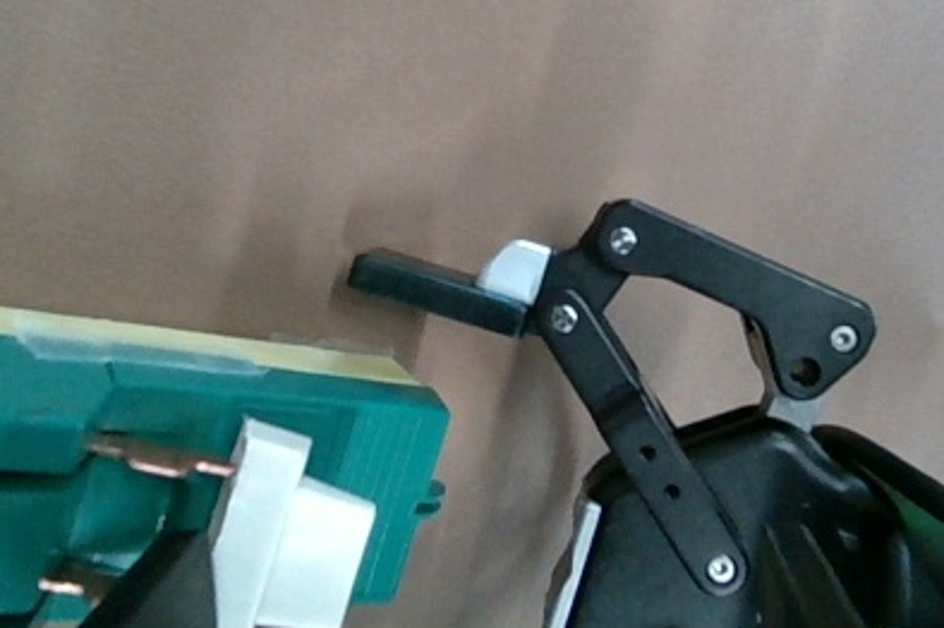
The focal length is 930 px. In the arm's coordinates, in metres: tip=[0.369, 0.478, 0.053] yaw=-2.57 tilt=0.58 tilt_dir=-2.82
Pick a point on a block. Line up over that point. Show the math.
Block: pixel (68, 466)
Where the gripper would land: (423, 476)
Error right in the picture: about -0.062 m
Error up in the picture: about 0.029 m
Picture right, in the arm's axes = (cos(yaw), sin(yaw)) = (cos(-2.57), sin(-2.57)) = (-0.841, -0.541)
Picture up, in the arm's axes = (-sin(yaw), cos(yaw)) = (0.541, -0.841)
Move = error right * picture right + error up * picture up = -0.062 * (-0.841, -0.541) + 0.029 * (0.541, -0.841) = (0.068, 0.009) m
Target = tip + move = (0.369, 0.478) + (0.068, 0.009) = (0.437, 0.487) m
Distance to move = sqrt(0.068^2 + 0.009^2) = 0.069 m
Lined up to begin with (within 0.02 m)? 0.069 >= 0.02, so no
